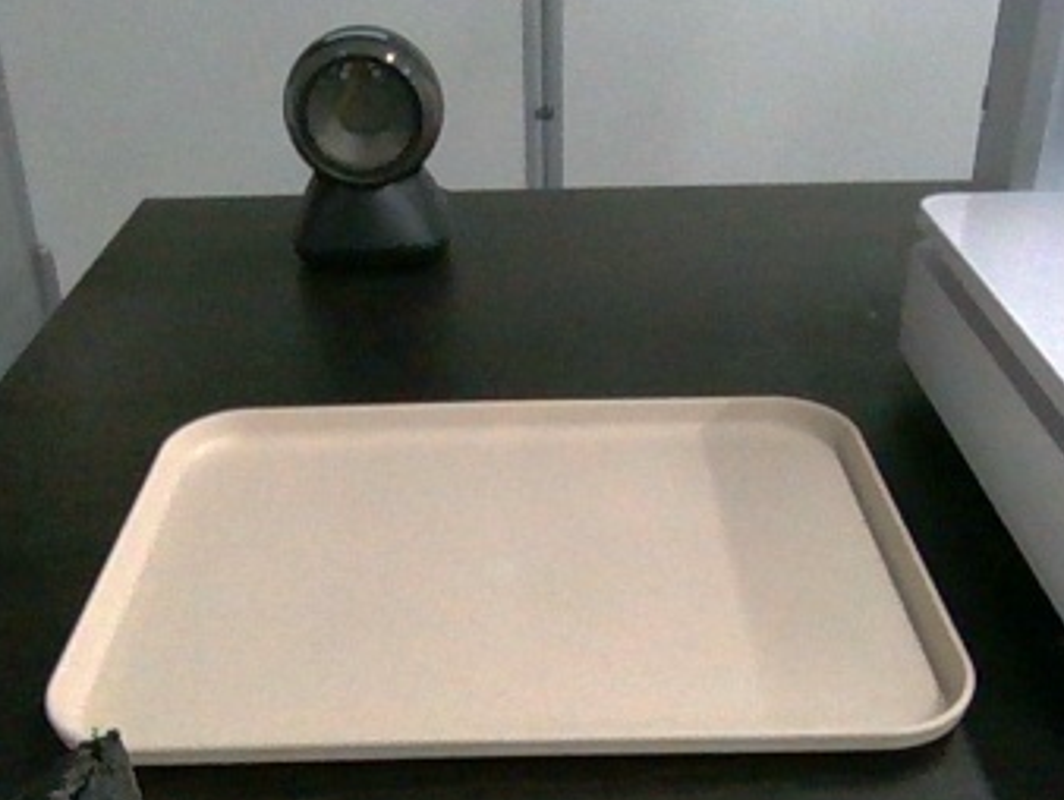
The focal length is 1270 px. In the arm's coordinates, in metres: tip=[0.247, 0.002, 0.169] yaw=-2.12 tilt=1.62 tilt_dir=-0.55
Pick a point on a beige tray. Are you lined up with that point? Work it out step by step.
Beige tray: pixel (514, 577)
Going straight down, the gripper lands: below the image
Offset right in the image: about -0.010 m
Offset up in the image: about 0.330 m
Image right, in the arm's axes = (cos(yaw), sin(yaw)) = (cos(-2.12), sin(-2.12)) = (-0.522, -0.853)
Image up, in the arm's axes = (-sin(yaw), cos(yaw)) = (0.853, -0.522)
Move = offset right * image right + offset up * image up = -0.010 * (-0.522, -0.853) + 0.330 * (0.853, -0.522) = (0.287, -0.164) m
Goal = tip + move = (0.247, 0.002) + (0.287, -0.164) = (0.534, -0.162) m
Length of the move = sqrt(0.287^2 + (-0.164)^2) = 0.331 m
Lined up (within 0.02 m)? 0.331 >= 0.02, so no
